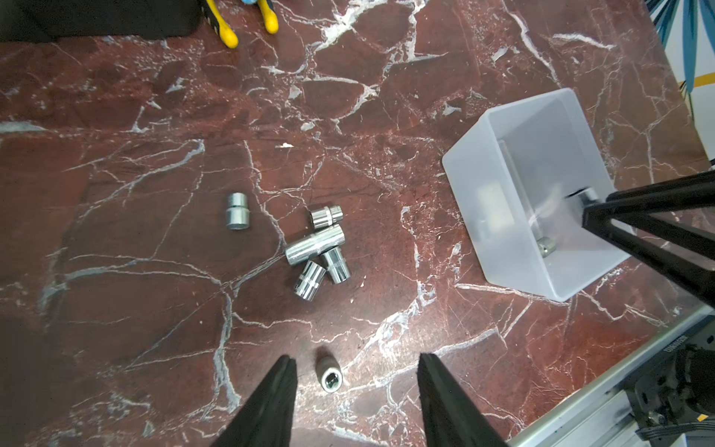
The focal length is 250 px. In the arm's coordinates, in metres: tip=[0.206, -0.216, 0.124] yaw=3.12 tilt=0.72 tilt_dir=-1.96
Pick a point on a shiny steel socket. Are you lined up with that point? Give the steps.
Shiny steel socket: pixel (329, 238)
Spot straight below the gripper: (313, 317)
Gap right in the picture ≈ 0.008 m
Gap up in the picture ≈ 0.058 m
Picture right, in the arm's axes = (cos(yaw), sin(yaw)) = (cos(3.12), sin(3.12)) = (-1.000, 0.022)
Picture up, in the arm's axes = (-sin(yaw), cos(yaw)) = (-0.022, -1.000)
Move = gap right · picture right + gap up · picture up = 0.008 · (-1.000, 0.022) + 0.058 · (-0.022, -1.000) = (-0.009, -0.058) m
New position = tip + move = (0.206, -0.216) + (-0.009, -0.058) = (0.197, -0.274) m
Length of the move = √((-0.009)² + (-0.058)²) = 0.059 m
Lined up (within 0.02 m)? 0.059 ≥ 0.02, so no
